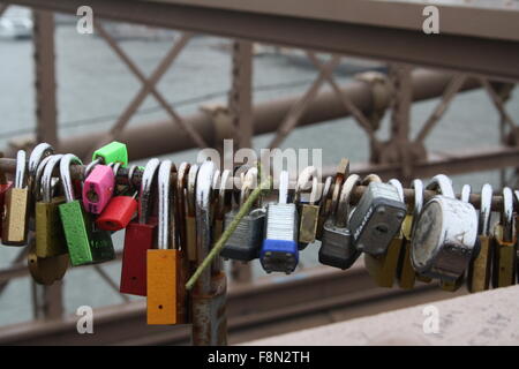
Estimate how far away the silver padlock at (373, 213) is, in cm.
113.7
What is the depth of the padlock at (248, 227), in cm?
115.2
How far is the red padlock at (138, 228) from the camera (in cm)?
119.9
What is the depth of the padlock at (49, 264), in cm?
123.1
